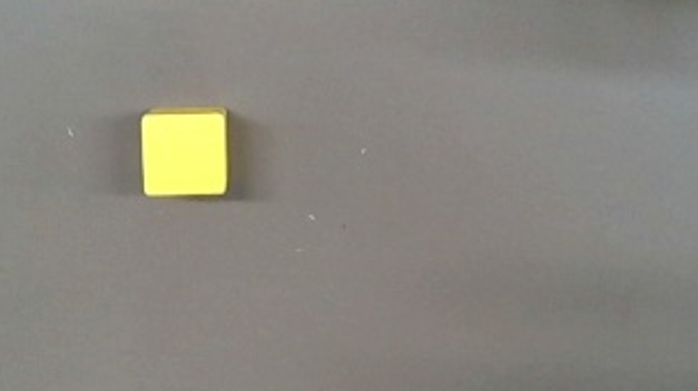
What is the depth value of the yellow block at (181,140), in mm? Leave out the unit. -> 534
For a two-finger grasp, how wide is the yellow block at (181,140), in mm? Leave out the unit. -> 50
